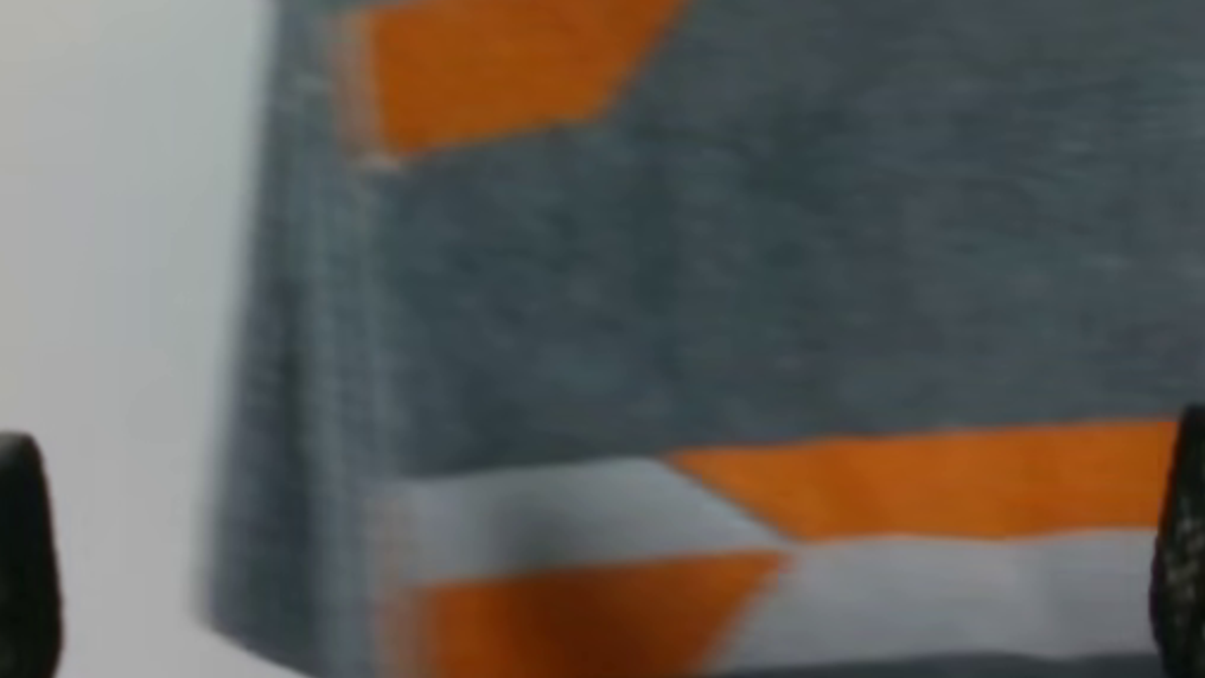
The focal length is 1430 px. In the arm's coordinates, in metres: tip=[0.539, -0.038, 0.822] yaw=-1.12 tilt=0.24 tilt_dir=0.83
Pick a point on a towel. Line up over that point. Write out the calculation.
Towel: pixel (791, 183)
Where the gripper would land: (633, 275)
Gap right in the picture ≈ 0.022 m
Gap up in the picture ≈ 0.014 m
Picture right, in the arm's axes = (cos(yaw), sin(yaw)) = (cos(-1.12), sin(-1.12)) = (0.436, -0.900)
Picture up, in the arm's axes = (-sin(yaw), cos(yaw)) = (0.900, 0.436)
Move = gap right × picture right + gap up × picture up = 0.022 × (0.436, -0.900) + 0.014 × (0.900, 0.436) = (0.022, -0.014) m
Goal = tip + move = (0.539, -0.038) + (0.022, -0.014) = (0.561, -0.052) m
Distance to move = √(0.022² + (-0.014)²) = 0.026 m
Already lined up (within 0.02 m)? 0.026 ≥ 0.02, so no
